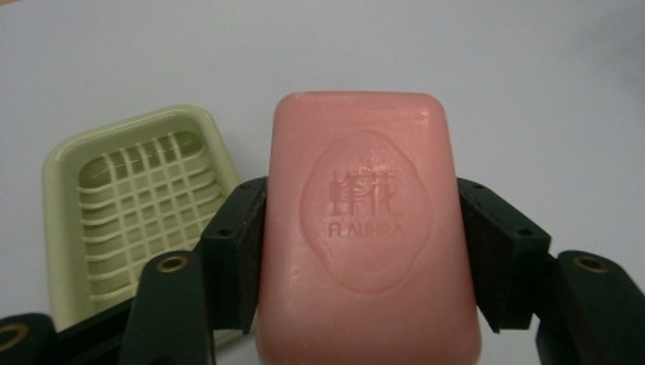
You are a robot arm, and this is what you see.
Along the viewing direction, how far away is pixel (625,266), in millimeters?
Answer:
Its depth is about 178 millimeters.
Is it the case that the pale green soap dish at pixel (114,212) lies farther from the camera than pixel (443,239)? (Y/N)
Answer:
Y
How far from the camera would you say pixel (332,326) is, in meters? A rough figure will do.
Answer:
Looks like 0.07 meters.
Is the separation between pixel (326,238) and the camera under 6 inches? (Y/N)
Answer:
Y
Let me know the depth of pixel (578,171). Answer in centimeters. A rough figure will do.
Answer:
Its depth is about 21 centimeters.
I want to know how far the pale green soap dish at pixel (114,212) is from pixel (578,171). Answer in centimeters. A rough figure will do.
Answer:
~27 centimeters
